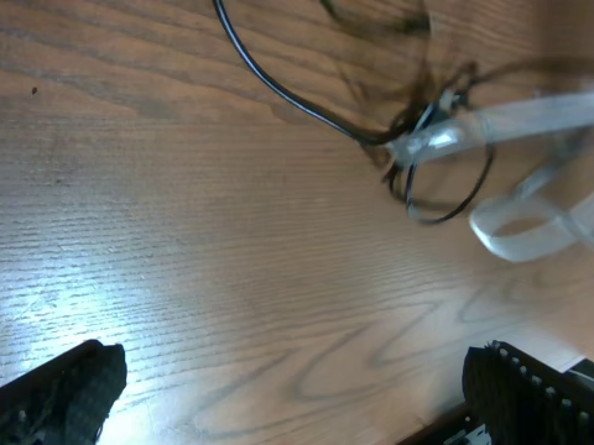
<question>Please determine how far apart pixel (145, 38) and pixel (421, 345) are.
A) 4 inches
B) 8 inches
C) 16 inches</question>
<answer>C</answer>
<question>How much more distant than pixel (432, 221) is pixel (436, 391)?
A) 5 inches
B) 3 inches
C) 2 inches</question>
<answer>A</answer>
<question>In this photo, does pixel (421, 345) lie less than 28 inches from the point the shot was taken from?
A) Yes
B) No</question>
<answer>A</answer>
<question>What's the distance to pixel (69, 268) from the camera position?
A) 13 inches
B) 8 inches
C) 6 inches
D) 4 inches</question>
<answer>B</answer>
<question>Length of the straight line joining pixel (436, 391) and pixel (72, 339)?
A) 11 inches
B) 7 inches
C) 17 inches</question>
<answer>C</answer>
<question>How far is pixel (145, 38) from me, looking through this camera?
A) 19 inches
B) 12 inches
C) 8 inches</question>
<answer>C</answer>
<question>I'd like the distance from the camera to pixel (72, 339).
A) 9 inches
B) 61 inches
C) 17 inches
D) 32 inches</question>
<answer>A</answer>
